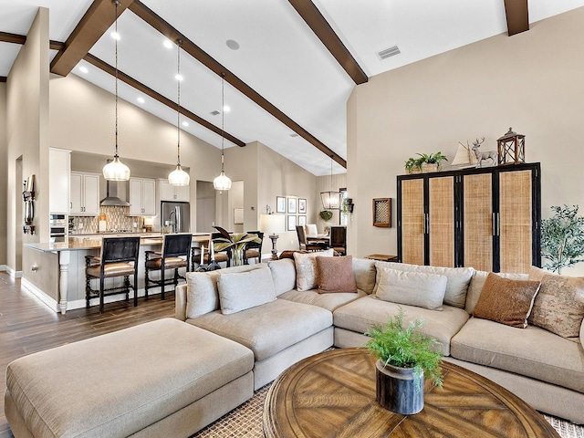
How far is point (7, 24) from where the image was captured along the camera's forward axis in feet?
17.9

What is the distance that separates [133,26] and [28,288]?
502 centimetres

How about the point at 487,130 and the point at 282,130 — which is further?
the point at 282,130

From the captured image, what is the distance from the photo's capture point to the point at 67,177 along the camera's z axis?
7035mm

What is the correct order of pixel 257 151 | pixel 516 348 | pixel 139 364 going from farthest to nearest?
pixel 257 151 → pixel 516 348 → pixel 139 364

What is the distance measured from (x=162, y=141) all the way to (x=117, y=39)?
10.1ft

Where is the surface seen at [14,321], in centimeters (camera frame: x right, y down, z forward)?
(-344, 127, 385)

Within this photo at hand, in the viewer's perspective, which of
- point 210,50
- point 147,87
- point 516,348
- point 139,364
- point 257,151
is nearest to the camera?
point 139,364

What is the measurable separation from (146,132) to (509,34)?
801cm

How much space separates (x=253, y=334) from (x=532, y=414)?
1.61 meters

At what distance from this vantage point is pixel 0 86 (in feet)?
24.7

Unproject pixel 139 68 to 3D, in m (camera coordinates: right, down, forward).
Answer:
(-3.33, -3.27, 6.75)

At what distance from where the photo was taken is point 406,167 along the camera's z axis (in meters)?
4.99

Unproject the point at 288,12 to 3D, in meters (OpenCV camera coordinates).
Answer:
(-0.05, -2.92, 4.39)

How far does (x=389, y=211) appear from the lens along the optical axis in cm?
555

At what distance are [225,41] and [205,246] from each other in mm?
3750

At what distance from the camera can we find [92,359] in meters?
1.79

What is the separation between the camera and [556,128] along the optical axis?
159 inches

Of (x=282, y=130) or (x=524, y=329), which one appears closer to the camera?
(x=524, y=329)

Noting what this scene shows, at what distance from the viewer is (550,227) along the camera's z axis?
3.83m

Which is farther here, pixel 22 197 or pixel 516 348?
pixel 22 197

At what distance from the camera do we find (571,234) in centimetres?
374

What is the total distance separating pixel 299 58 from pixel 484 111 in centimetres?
302
